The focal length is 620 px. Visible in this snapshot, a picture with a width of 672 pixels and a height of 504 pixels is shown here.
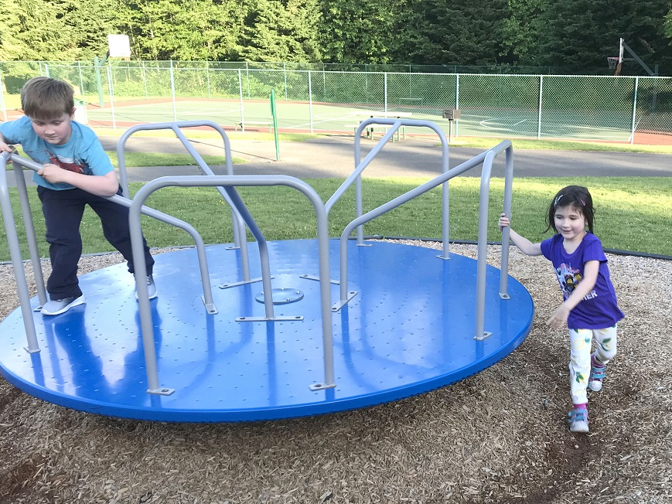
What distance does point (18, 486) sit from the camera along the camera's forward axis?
8.56 ft

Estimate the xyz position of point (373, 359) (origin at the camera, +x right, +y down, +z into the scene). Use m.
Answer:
(0.16, 0.47, 2.69)

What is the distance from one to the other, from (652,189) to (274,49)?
3083cm

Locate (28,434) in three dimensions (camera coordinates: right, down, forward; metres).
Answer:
(-1.48, 0.88, 2.96)

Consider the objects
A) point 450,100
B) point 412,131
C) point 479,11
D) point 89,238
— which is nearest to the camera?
point 89,238

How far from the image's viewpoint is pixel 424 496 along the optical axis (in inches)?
97.9

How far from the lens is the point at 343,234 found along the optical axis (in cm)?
331

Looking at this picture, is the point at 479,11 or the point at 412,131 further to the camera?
the point at 479,11

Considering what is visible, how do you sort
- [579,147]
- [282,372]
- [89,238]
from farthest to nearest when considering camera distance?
1. [579,147]
2. [89,238]
3. [282,372]

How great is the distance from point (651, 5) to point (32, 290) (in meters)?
28.3

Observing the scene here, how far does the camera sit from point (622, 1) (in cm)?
2682

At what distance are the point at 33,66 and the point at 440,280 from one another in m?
28.4

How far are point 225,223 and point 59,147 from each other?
150 inches

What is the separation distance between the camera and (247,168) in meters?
11.1

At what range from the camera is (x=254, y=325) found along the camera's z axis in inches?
122

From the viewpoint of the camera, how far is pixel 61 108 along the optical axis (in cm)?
275

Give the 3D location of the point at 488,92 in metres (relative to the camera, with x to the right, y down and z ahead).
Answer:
(6.75, -7.07, 27.26)

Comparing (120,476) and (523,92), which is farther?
(523,92)

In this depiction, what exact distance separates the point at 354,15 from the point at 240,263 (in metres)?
33.7

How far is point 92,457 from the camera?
2747 mm

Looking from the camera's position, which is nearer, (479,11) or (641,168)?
(641,168)

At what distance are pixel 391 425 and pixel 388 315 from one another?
1.82 feet

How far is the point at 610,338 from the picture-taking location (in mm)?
2917
